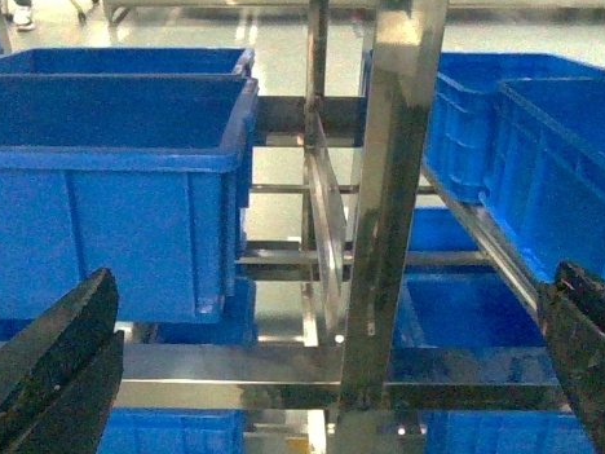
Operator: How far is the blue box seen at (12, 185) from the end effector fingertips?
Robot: About 0.407 m.
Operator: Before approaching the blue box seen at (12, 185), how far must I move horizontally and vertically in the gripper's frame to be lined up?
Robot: 0.236 m left; 0.169 m down.
